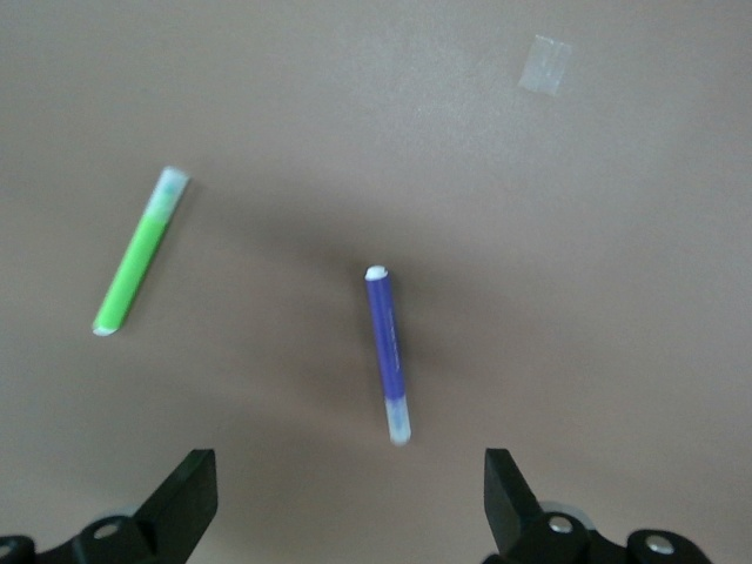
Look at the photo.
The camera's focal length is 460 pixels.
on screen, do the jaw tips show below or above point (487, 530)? Above
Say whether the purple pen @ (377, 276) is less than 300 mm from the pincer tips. Yes
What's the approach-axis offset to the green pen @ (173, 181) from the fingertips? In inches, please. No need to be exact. 6
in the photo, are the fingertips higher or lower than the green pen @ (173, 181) Lower
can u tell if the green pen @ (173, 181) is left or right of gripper left
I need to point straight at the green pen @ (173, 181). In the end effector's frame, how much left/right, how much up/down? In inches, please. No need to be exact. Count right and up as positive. -5, 5
